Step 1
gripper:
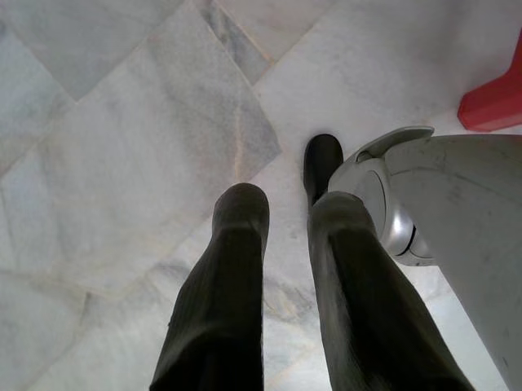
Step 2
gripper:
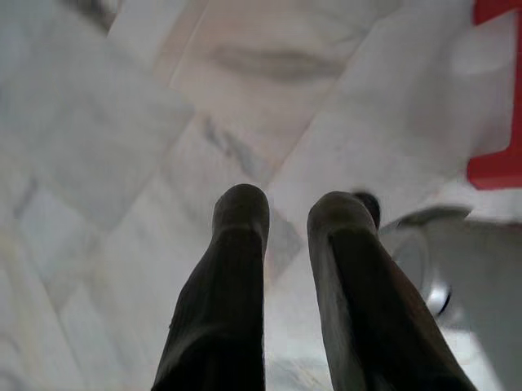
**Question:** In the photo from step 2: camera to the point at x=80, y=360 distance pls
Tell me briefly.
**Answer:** The point at x=80, y=360 lies at roughly 72.1 centimetres from the camera.

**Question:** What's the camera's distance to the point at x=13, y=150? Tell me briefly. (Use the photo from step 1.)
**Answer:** The point at x=13, y=150 is at a depth of 64.2 centimetres.

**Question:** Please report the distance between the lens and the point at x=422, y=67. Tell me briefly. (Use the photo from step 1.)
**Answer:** Relative to the camera, the point at x=422, y=67 sits at a depth of 58.9 centimetres.

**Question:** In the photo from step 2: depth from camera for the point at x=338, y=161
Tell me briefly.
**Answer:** From where the picture was taken, the point at x=338, y=161 is about 62.5 centimetres away.

